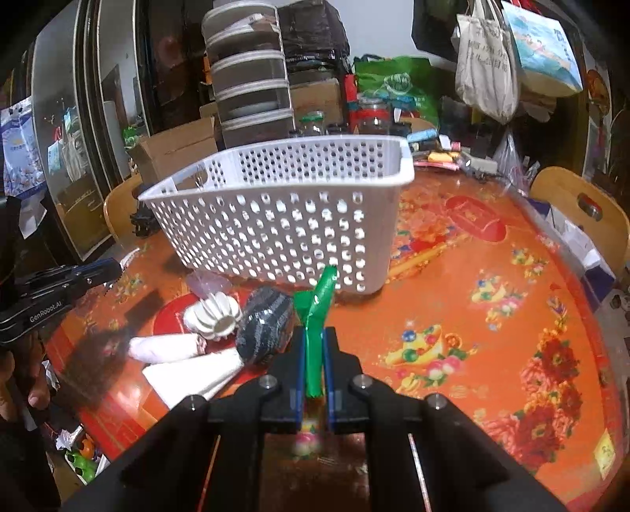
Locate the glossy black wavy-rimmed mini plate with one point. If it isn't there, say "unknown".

unknown

Locate the basket with one point. If it isn't there, say "unknown".

x=284, y=232

Point to the table. If it isn't there, say "unknown".

x=472, y=315

